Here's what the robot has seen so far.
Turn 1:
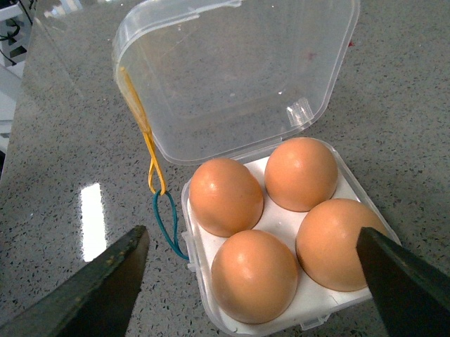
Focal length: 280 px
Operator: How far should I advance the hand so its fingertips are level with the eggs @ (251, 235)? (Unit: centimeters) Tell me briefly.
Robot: The eggs @ (251, 235): 1.8 cm.
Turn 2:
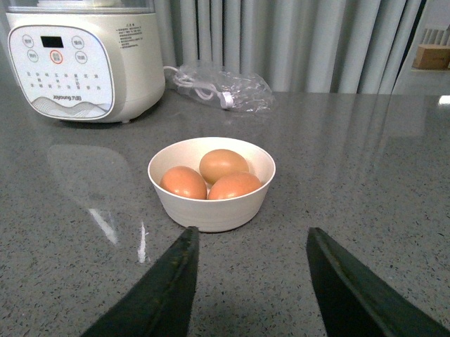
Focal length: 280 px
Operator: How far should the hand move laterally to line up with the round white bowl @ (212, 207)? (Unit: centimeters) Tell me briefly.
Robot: I'd say 1.9 cm left.
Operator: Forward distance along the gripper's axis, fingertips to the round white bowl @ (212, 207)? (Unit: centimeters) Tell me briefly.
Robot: 10.0 cm in the pointing direction.
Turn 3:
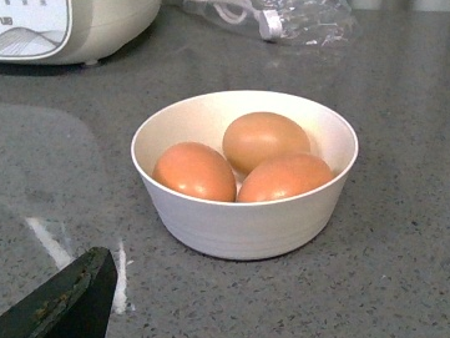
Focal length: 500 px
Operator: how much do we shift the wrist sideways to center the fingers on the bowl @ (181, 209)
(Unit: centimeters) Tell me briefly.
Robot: Just about 4.8 cm left.
